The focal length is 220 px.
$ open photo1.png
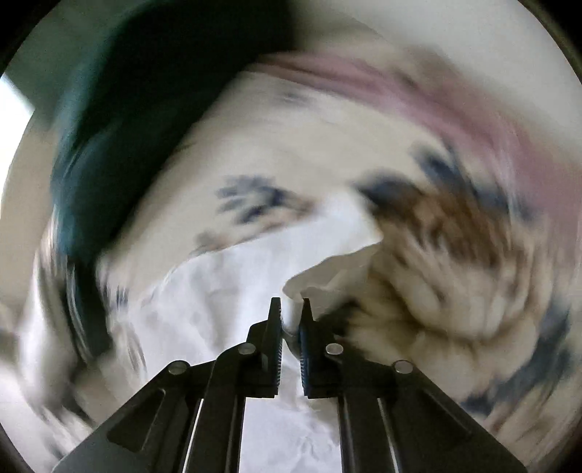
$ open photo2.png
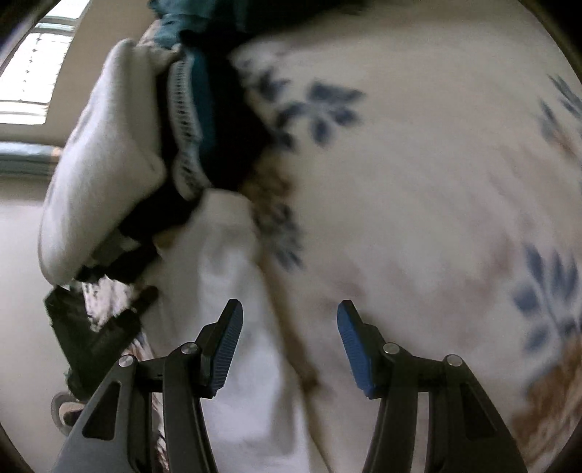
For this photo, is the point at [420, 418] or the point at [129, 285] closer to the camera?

the point at [420, 418]

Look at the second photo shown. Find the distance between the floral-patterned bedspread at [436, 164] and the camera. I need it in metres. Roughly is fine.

0.10 meters

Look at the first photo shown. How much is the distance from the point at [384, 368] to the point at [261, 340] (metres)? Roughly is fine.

0.05 meters

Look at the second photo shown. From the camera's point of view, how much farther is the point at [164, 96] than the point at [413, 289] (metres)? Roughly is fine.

0.03 meters

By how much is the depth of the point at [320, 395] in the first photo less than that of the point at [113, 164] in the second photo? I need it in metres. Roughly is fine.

0.05 meters

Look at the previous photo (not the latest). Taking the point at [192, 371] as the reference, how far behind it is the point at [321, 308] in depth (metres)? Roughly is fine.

0.05 meters

